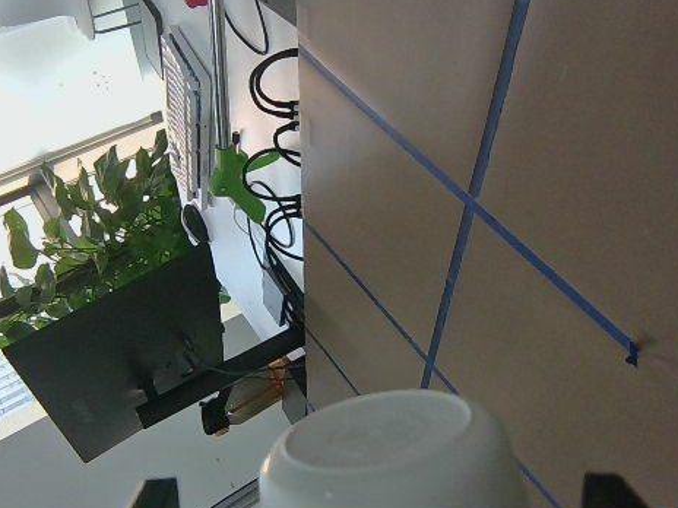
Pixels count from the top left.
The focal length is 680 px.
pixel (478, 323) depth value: 583 mm
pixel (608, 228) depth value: 408 mm
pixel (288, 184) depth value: 961 mm
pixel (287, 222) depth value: 1026 mm
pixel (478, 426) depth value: 149 mm
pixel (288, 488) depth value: 150 mm
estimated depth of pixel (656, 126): 348 mm
